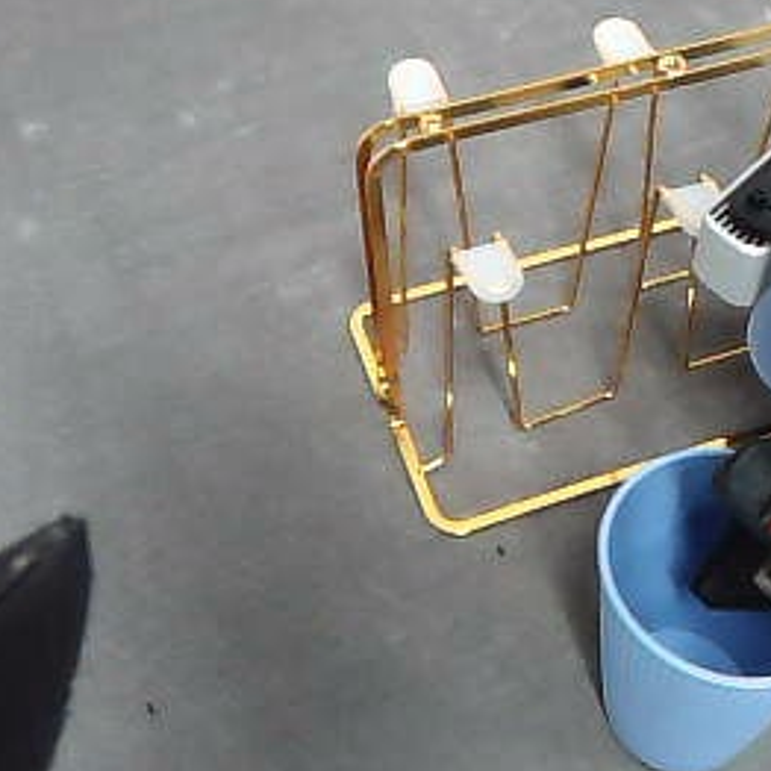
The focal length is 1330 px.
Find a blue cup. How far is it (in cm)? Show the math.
Pixel: (698, 678)
Opposite edges: (607, 508), (765, 728)
Size in the image = sqrt((765 - 607)**2 + (728 - 508)**2) = 271 px
Real size ~ 8.5 cm
Depth = focal length * real size / size in the image = 1330 * 8.5 / 271 = 41.7 cm
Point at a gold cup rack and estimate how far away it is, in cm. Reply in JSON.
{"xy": [640, 77], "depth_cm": 47.9}
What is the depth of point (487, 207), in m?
0.67
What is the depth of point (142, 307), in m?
0.63
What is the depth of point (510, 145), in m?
0.69
